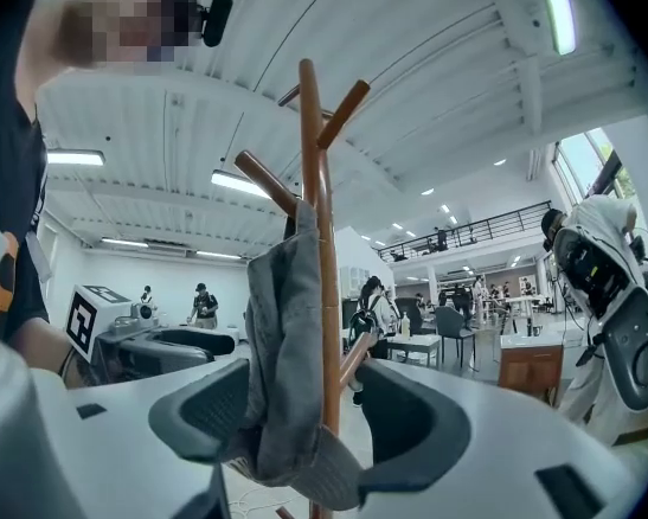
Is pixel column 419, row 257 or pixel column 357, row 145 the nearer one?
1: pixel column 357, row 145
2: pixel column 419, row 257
1: pixel column 357, row 145
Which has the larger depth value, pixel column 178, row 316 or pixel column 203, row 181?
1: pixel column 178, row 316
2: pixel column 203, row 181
1: pixel column 178, row 316
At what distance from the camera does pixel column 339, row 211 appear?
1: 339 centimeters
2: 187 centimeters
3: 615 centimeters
1: 339 centimeters
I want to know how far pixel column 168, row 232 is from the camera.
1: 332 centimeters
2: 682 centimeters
1: 332 centimeters
